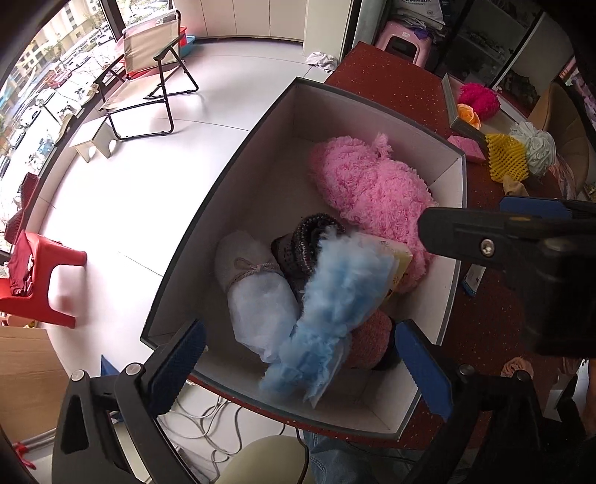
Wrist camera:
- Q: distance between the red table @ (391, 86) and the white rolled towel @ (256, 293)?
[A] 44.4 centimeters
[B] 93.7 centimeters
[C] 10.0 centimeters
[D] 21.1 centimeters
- A
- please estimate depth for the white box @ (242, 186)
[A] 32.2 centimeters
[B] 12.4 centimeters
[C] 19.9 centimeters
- C
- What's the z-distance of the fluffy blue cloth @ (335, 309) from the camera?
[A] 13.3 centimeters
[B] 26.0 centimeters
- A
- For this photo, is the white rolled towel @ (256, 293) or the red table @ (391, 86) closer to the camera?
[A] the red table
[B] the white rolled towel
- B
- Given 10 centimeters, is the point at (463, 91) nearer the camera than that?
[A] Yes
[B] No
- B
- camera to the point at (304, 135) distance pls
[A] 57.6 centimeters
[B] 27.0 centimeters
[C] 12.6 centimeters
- B
